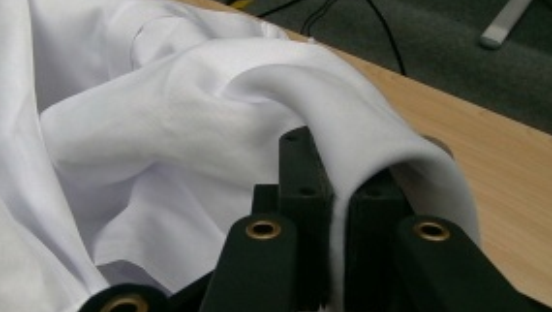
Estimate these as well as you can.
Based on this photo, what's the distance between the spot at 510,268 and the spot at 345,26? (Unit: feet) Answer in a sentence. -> The segment joining the spot at 510,268 and the spot at 345,26 has a length of 4.4 feet.
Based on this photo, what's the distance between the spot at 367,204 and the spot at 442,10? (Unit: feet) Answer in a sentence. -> The segment joining the spot at 367,204 and the spot at 442,10 has a length of 5.5 feet.
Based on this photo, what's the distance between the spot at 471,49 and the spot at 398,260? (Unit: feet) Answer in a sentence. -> The segment joining the spot at 471,49 and the spot at 398,260 has a length of 5.0 feet.
